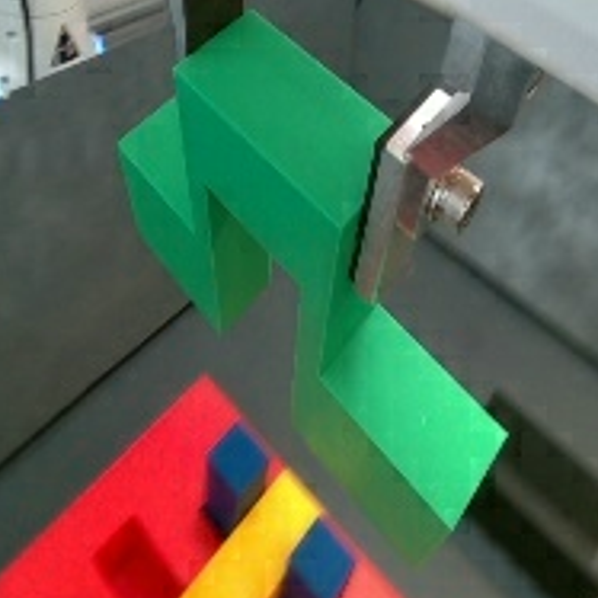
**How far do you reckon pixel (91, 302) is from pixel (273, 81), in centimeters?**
35.9 cm

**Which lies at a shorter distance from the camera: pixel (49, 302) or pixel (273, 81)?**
Pixel (273, 81)

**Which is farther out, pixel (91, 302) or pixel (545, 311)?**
Pixel (545, 311)

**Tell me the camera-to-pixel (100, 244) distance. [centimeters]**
45.5 cm

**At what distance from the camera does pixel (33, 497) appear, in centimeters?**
39.0 cm

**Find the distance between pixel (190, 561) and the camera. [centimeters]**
33.5 cm

